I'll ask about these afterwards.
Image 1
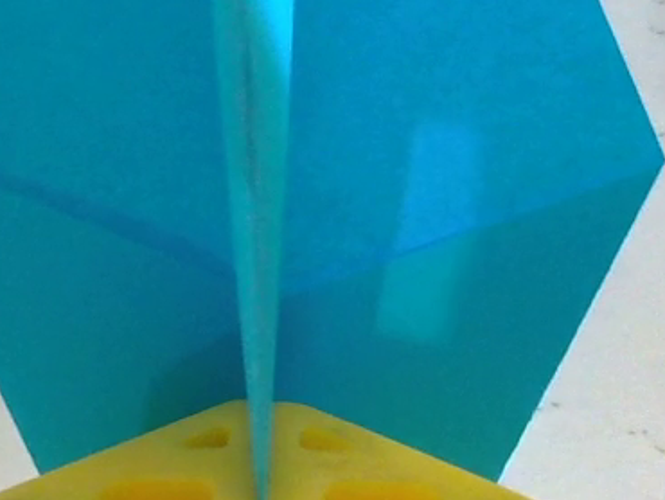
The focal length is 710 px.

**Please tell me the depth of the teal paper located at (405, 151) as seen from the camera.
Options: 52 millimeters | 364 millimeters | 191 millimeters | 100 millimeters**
100 millimeters

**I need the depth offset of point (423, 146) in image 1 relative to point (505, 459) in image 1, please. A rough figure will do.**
-25 millimeters

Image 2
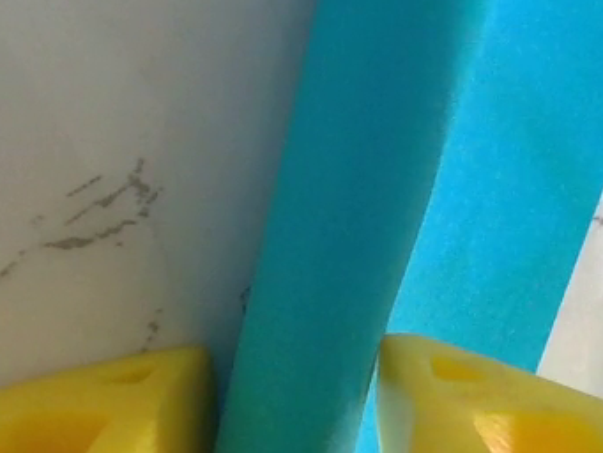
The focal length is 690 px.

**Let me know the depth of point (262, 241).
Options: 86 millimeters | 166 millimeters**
86 millimeters

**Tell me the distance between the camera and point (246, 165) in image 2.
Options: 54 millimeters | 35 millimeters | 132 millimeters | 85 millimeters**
85 millimeters

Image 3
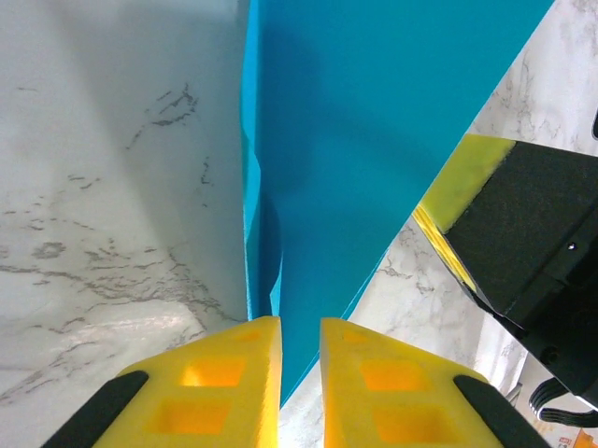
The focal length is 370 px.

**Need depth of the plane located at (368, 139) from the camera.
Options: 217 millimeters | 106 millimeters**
106 millimeters

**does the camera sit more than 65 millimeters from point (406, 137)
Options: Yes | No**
Yes

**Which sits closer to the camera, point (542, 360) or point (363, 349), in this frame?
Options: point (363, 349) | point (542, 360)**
point (363, 349)

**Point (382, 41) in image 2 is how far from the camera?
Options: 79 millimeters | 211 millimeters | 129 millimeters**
79 millimeters

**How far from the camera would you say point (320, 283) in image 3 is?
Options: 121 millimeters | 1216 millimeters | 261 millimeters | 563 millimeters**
121 millimeters

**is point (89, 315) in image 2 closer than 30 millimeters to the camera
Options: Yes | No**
No

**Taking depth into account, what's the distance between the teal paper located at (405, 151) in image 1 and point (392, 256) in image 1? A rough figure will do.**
15 millimeters

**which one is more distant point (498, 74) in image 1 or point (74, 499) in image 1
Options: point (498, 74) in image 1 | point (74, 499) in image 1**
point (498, 74) in image 1

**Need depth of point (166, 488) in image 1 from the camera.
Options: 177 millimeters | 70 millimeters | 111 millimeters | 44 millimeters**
70 millimeters

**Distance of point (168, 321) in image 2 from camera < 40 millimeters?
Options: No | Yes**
No

